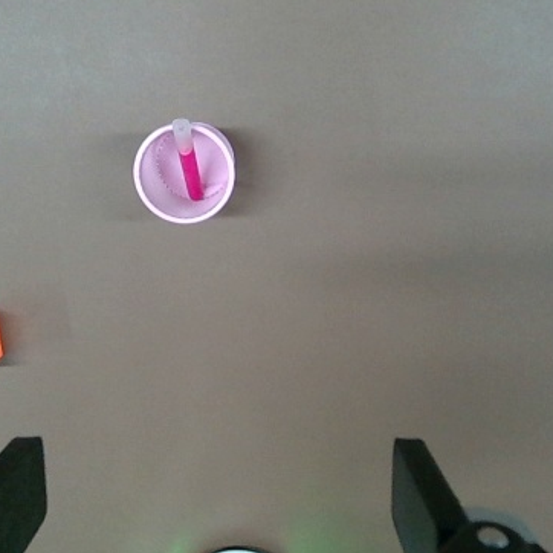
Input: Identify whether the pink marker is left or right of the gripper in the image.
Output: left
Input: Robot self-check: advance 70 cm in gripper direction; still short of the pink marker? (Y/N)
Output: N
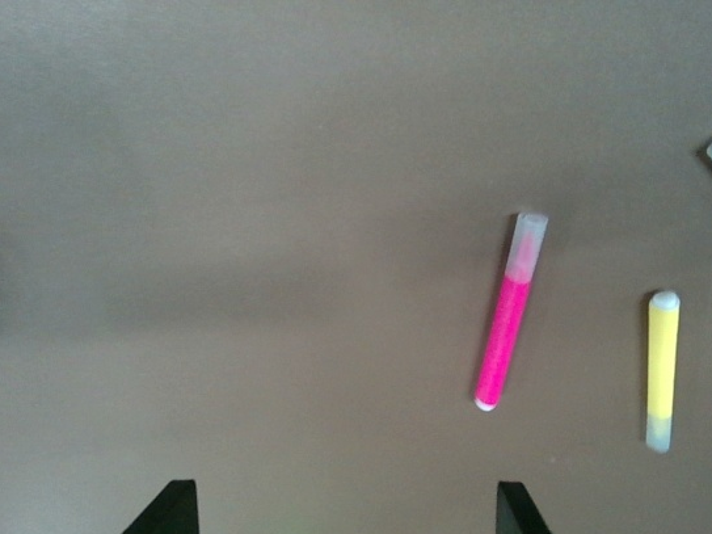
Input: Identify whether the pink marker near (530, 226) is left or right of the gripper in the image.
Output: right
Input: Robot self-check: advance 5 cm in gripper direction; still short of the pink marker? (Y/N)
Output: Y
